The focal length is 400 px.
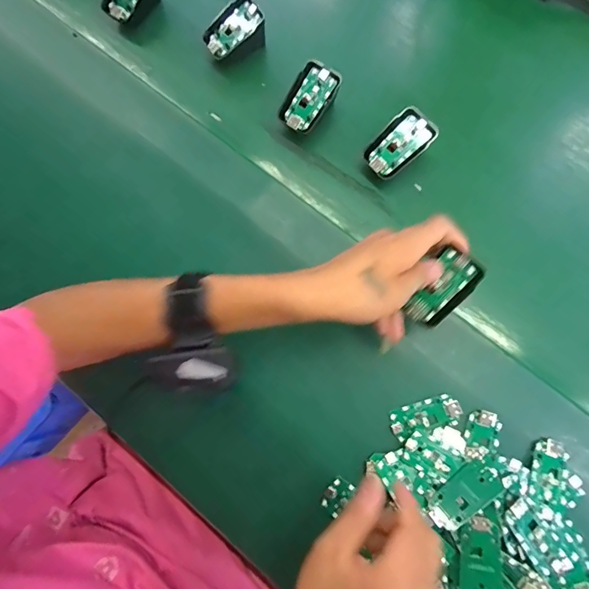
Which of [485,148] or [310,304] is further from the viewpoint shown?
[485,148]

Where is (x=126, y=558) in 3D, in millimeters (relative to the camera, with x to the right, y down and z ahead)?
(-162, 255, 382)

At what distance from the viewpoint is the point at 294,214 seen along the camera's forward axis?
15.84 inches

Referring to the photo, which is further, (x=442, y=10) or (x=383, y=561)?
(x=442, y=10)

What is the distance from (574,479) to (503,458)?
0.214 ft

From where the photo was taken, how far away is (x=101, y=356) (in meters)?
0.32

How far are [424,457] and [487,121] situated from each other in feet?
1.71

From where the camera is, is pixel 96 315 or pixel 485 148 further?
pixel 485 148

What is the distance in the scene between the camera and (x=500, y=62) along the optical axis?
1.857ft

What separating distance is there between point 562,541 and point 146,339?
387 millimetres

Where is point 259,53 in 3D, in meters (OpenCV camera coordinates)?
(-0.041, -0.281, 0.460)

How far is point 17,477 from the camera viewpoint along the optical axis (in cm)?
32.9

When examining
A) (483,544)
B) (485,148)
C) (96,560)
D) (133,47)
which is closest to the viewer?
(483,544)

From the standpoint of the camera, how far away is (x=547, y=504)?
13.39 inches

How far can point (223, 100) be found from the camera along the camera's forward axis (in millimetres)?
486

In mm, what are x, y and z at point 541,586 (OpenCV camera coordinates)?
(200, 236, 320)

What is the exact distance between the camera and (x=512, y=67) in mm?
566

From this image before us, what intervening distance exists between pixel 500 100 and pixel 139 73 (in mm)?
509

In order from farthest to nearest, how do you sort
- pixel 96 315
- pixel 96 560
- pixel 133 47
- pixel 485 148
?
pixel 485 148 > pixel 133 47 > pixel 96 560 > pixel 96 315

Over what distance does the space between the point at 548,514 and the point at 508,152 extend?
1.696ft

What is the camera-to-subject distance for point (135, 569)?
0.38m

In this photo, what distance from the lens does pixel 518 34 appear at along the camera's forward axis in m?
0.54

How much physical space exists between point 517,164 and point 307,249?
426 millimetres
